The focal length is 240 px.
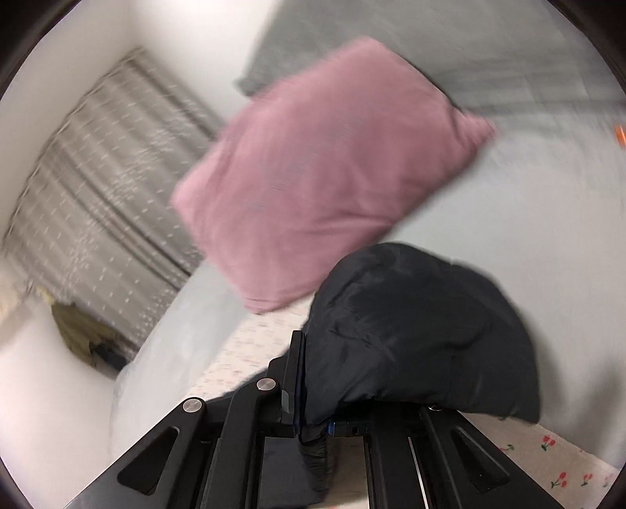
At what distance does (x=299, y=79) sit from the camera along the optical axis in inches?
14.37

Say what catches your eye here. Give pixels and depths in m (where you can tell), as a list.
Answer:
- black sleeve cuff [414,333]: 0.070 m
- sheet [555,470]

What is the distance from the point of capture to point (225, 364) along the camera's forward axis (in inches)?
17.24

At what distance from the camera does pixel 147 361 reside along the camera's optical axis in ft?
3.012

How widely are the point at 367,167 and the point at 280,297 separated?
255 mm

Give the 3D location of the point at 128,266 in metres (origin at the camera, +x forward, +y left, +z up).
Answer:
(1.820, 1.782, 0.064)

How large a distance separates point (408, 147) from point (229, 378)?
509 mm

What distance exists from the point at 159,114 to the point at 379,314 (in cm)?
269.7

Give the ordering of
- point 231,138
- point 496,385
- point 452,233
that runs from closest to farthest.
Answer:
1. point 496,385
2. point 452,233
3. point 231,138

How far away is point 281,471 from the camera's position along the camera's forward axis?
7.04 inches

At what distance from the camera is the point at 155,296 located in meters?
2.006

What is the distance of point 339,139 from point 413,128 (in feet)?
0.430

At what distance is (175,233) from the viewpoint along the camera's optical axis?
2.001 meters

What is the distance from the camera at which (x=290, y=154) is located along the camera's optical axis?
0.367 meters

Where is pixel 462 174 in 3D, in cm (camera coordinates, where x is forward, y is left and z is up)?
(32.9, -25.2, 16.9)

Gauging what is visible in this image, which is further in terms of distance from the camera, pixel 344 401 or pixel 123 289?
pixel 123 289

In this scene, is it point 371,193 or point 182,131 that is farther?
point 182,131

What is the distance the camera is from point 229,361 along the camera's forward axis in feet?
1.429
